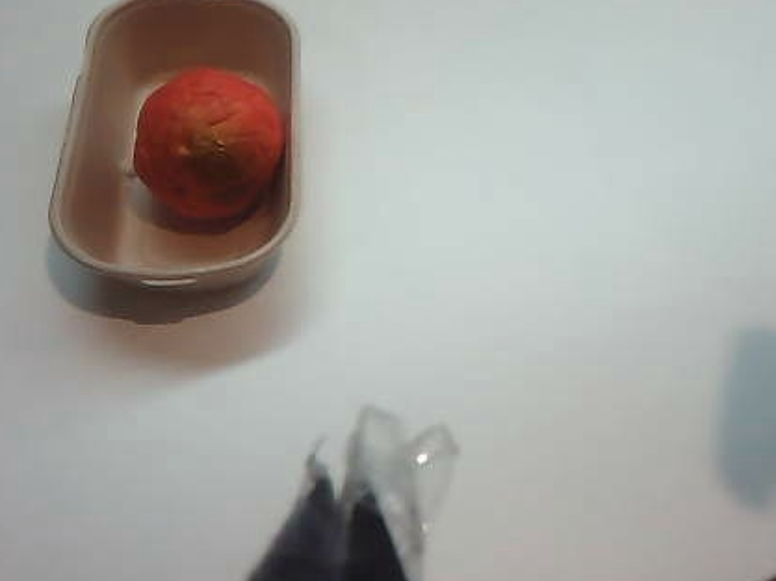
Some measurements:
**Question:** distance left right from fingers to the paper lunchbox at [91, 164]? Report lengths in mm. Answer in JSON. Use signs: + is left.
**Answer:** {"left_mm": 160}

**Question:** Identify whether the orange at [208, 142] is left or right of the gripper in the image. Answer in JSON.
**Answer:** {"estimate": "left"}

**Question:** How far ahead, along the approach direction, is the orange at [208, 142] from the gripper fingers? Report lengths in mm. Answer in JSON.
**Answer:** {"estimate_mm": 291}

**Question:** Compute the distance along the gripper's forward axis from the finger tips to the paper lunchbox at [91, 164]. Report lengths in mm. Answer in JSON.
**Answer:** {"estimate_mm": 311}

